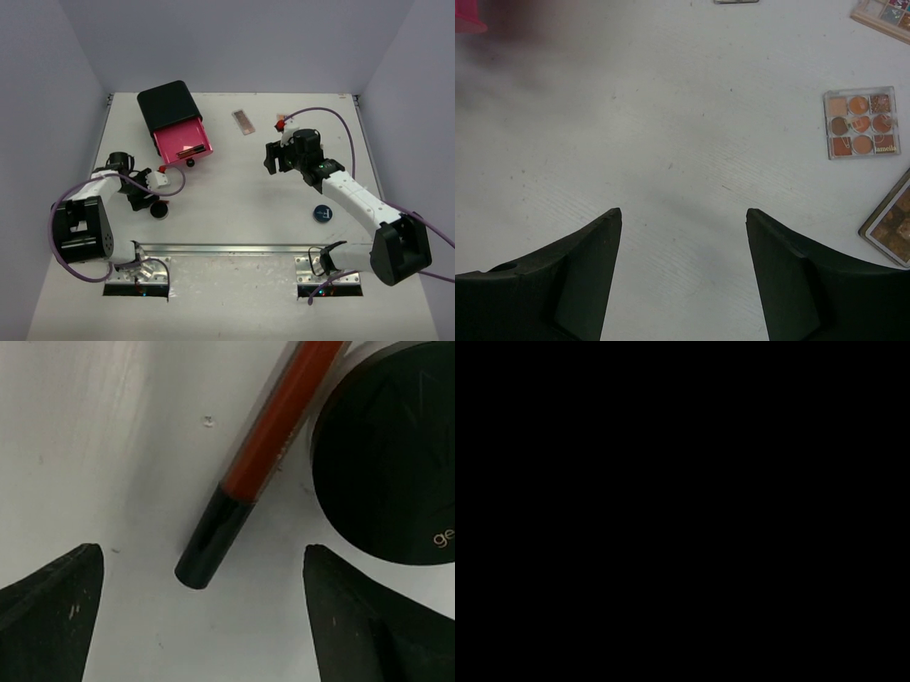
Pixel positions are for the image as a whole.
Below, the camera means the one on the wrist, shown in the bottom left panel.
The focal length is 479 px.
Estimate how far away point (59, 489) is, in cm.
16.7
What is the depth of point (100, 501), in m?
0.17
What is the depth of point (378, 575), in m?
0.17
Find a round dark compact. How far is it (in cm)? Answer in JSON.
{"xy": [441, 447], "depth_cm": 11.9}
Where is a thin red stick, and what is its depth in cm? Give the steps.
Pixel: (272, 433)
Endpoints: (249, 429), (285, 450)
Size in pixels = √((285 - 249)² + (450 - 429)²) = 42 px
Real size ≈ 1.2 cm
Depth = focal length · real size / size in pixels = 479 · 1.2 / 42 = 13.7 cm
